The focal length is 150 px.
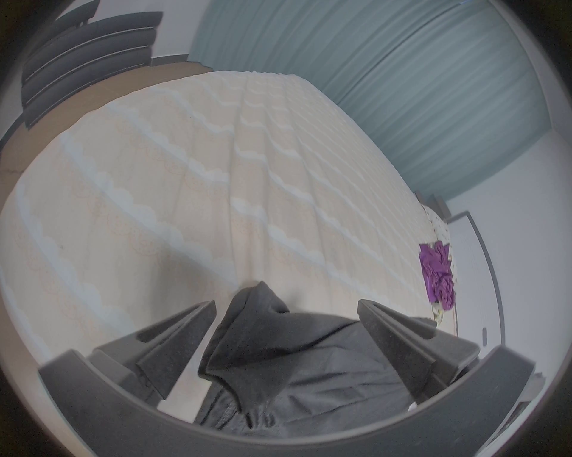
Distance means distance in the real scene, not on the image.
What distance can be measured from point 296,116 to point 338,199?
10.10 inches

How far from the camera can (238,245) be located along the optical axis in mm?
131

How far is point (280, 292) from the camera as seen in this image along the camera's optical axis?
13.6 cm

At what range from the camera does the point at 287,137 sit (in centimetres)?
25.7

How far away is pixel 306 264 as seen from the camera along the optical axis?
0.549 ft

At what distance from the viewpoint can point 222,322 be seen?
0.10m

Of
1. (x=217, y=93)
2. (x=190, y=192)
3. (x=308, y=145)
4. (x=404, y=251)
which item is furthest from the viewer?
(x=404, y=251)

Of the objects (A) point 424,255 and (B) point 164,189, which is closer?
(B) point 164,189

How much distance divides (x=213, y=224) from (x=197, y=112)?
0.562ft

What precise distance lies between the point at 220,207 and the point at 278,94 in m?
0.42

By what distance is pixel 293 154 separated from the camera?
0.24m

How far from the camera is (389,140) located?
115.8 centimetres

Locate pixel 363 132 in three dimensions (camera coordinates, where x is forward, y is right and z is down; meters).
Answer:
(0.909, 0.554, -0.681)

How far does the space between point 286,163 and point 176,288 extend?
20.6 centimetres

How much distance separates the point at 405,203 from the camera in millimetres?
670

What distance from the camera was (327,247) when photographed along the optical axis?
0.20 metres

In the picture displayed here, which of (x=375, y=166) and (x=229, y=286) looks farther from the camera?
(x=375, y=166)

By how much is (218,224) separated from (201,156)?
8.6 centimetres

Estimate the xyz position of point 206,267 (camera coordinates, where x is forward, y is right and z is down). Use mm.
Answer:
(113, -62, 31)

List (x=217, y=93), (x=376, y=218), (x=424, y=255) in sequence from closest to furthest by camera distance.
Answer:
(x=217, y=93) < (x=376, y=218) < (x=424, y=255)

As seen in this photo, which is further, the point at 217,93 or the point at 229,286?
the point at 217,93

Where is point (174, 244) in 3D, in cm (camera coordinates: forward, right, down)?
(10.6, -8.7, 1.3)

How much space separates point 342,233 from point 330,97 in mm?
1435
